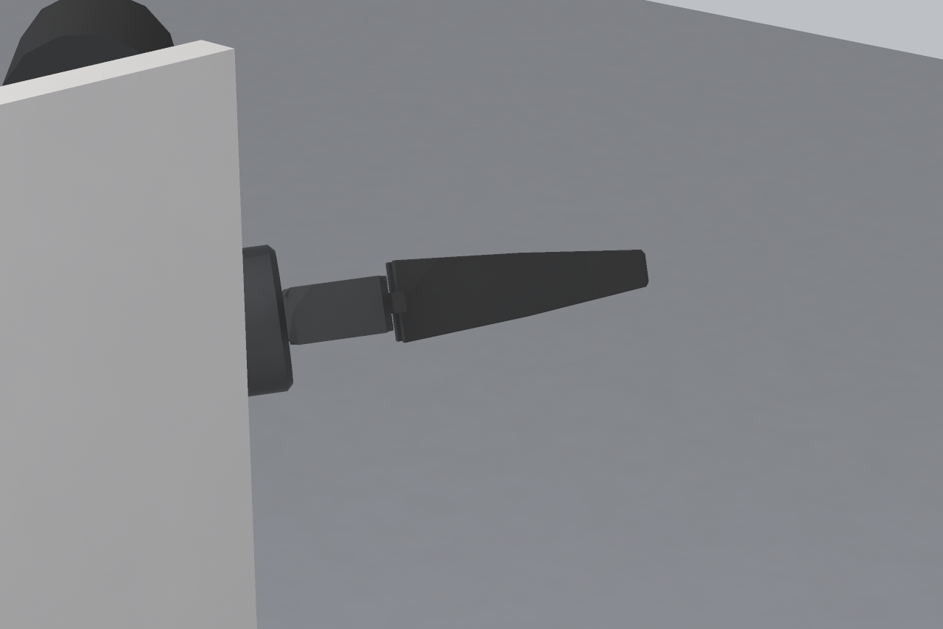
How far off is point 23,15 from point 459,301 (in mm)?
5105

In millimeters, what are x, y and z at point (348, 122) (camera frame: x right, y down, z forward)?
(-298, -464, 4753)

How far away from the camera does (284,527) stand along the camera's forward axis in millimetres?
2849

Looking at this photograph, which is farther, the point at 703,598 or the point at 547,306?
the point at 703,598

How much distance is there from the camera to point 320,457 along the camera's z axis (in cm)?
306.4

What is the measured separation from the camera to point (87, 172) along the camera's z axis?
73.6cm

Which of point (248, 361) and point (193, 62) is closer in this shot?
point (193, 62)

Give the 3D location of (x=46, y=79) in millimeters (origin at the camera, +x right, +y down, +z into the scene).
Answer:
(-158, -87, 730)

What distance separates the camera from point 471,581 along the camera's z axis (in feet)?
8.889

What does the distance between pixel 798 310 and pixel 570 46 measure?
6.483 ft

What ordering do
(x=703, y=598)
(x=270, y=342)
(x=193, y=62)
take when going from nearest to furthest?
(x=193, y=62) < (x=270, y=342) < (x=703, y=598)

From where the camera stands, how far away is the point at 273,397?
10.728ft

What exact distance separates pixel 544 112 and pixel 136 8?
13.127 feet

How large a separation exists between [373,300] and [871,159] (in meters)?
3.795

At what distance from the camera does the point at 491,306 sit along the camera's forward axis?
0.890 m

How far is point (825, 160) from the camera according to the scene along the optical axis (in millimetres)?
4498

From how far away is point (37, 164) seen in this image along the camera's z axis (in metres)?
0.717

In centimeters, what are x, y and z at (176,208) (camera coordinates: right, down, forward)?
(-11.6, -4.2, 77.4)

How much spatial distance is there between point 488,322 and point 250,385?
111 millimetres

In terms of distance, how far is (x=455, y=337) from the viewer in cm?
351.3

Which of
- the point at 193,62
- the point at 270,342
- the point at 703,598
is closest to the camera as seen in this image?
the point at 193,62

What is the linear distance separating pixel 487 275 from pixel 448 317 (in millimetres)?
26

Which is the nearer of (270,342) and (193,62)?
(193,62)
